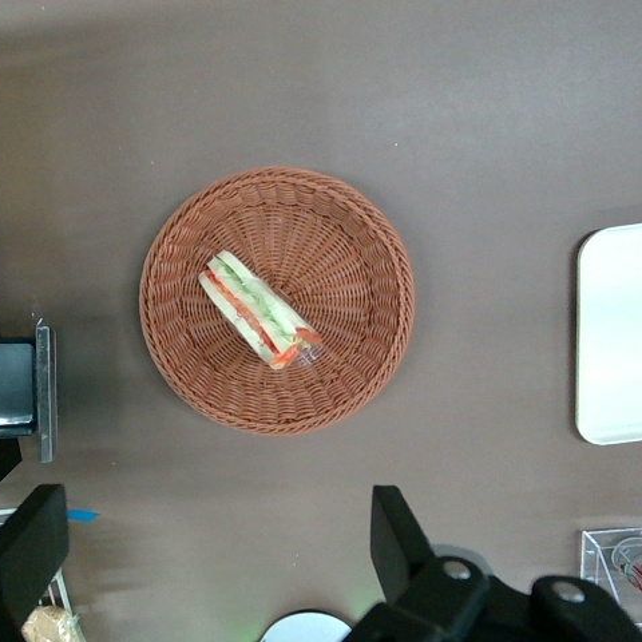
<question>Does the gripper's pointing line pass within 30 mm of the sandwich?
(A) Yes (B) No</question>
<answer>A</answer>
<question>Horizontally, does moving the gripper right lead toward the round reddish-brown wicker basket at (352,268)?
(A) No (B) Yes</question>
<answer>B</answer>
